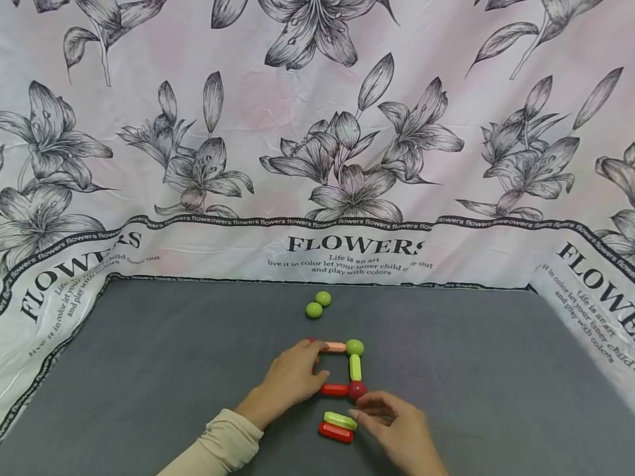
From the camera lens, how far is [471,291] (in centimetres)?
79.0

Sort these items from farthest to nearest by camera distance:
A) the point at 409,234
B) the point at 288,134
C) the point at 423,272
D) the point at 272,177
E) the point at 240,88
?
the point at 423,272 → the point at 409,234 → the point at 272,177 → the point at 288,134 → the point at 240,88

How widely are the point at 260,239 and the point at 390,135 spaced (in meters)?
0.334

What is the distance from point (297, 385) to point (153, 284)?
47.3cm

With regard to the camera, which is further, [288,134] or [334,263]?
[334,263]

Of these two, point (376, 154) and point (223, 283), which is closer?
point (376, 154)

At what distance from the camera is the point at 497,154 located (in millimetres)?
596

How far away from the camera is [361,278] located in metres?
0.759

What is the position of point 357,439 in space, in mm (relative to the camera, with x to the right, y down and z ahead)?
(60, 338, 493)

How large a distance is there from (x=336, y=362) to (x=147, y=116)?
572mm

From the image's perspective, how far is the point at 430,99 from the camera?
52.1 centimetres

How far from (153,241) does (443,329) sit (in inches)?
25.37

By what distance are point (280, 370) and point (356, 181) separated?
0.371 m

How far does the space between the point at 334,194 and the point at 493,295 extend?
0.483 meters

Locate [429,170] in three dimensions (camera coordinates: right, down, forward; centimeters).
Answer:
(19.8, -13.3, 58.7)

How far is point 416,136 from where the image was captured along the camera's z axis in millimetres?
562

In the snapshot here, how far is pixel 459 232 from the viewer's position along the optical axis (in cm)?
69.1

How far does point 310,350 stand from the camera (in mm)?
511

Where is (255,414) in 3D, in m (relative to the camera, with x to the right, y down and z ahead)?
(-0.081, 0.253, 0.411)

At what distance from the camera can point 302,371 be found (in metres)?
0.472

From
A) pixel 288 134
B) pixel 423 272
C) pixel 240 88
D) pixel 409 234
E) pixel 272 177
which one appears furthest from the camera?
pixel 423 272

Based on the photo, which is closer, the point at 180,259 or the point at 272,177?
the point at 272,177

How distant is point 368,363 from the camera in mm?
617
